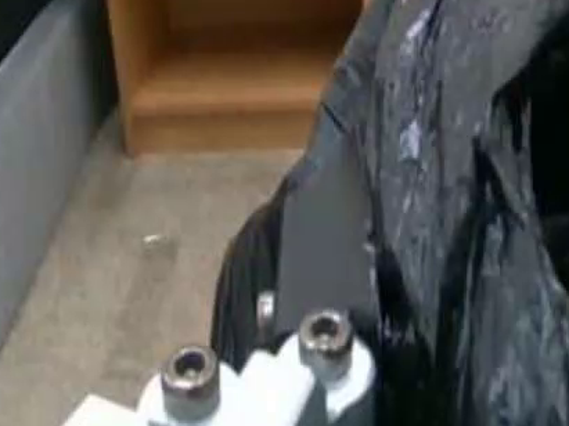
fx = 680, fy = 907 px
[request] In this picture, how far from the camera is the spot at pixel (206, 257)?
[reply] From the viewpoint of this photo, the spot at pixel (206, 257) is 90.4 cm away.
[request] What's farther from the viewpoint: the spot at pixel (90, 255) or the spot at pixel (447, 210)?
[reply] Of the spot at pixel (90, 255) and the spot at pixel (447, 210), the more remote from the camera is the spot at pixel (90, 255).
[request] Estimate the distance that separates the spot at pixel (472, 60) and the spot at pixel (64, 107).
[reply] Measured point to point, the spot at pixel (472, 60) and the spot at pixel (64, 107) are 97.1 cm apart.
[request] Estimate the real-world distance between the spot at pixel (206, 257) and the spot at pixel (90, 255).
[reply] Taking depth into account, the spot at pixel (206, 257) and the spot at pixel (90, 255) are 15.9 cm apart.
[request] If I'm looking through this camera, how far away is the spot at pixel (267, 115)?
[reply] The camera sees the spot at pixel (267, 115) at a depth of 108.4 cm.
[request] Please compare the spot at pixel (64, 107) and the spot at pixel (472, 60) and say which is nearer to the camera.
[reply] Weighing the spot at pixel (64, 107) against the spot at pixel (472, 60) for camera distance, the nearer is the spot at pixel (472, 60).
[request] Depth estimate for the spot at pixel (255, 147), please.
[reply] The spot at pixel (255, 147) lies at roughly 110.6 cm from the camera.
